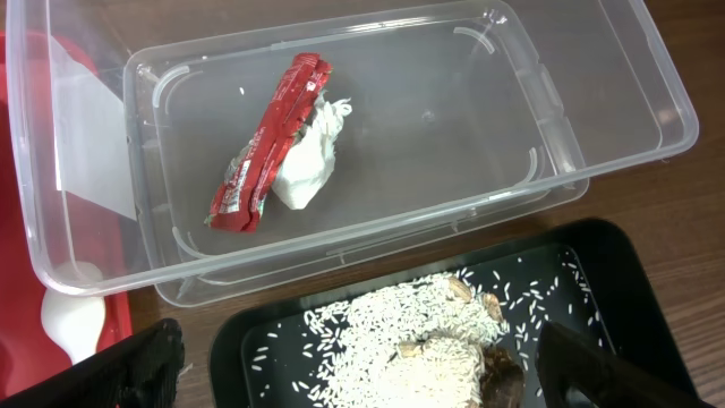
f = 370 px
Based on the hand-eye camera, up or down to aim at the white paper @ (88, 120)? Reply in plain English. To point straight at the white paper @ (88, 120), the robot's hand shifts in its camera picture up.
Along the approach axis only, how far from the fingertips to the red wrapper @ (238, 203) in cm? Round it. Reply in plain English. The fingertips would draw level with the red wrapper after a forward move of 12 centimetres.
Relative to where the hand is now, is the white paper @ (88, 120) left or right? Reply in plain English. With respect to the fingers, the white paper @ (88, 120) is located on the left.
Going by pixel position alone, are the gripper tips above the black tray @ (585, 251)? No.
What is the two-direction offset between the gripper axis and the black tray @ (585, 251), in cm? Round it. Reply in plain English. To line the gripper up with the black tray @ (585, 251) in its own frame, it should move 16 centimetres right and 7 centimetres down.
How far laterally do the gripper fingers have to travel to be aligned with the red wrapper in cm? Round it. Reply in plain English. Measured left/right from the fingertips, the red wrapper sits 7 centimetres left.
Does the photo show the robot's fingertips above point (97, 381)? Yes.
